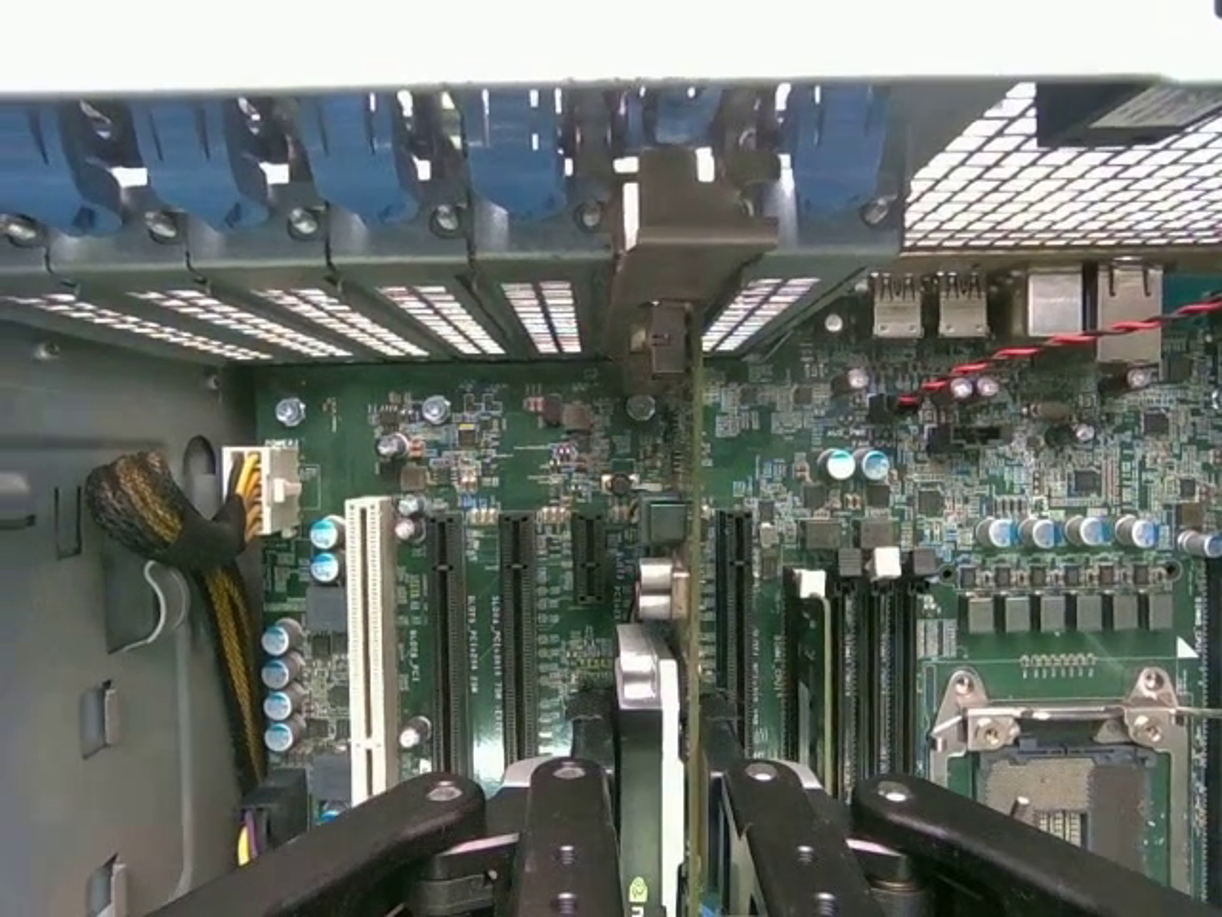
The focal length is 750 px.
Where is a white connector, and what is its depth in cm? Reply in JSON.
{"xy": [367, 514], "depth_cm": 20.3}
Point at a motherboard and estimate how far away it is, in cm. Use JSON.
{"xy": [957, 593], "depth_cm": 21.7}
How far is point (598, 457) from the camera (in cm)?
21.6
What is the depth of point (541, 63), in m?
0.066
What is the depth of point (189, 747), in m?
0.190
